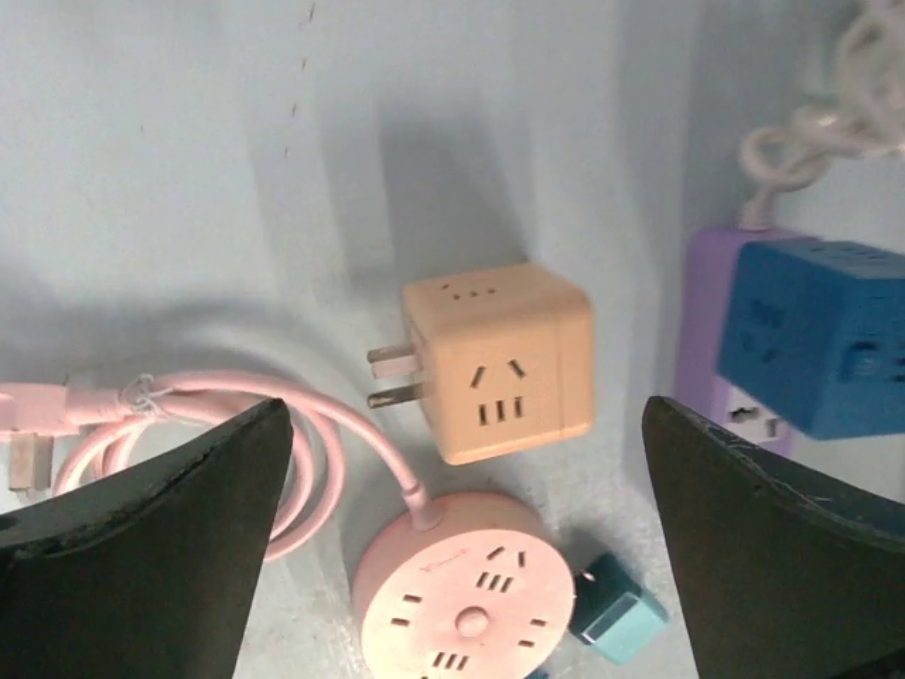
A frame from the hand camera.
<question>Looking from the camera, where would a wedge on the blue cube socket at column 851, row 314 stop it from drifting sideways into the beige cube socket at column 498, row 352, right or left?</question>
<answer>Left.</answer>
<question>A horizontal scan of the image sees the beige cube socket at column 498, row 352 before the blue cube socket at column 851, row 314. At which edge, right or left, does the scan finish?</question>
<answer>Right.</answer>
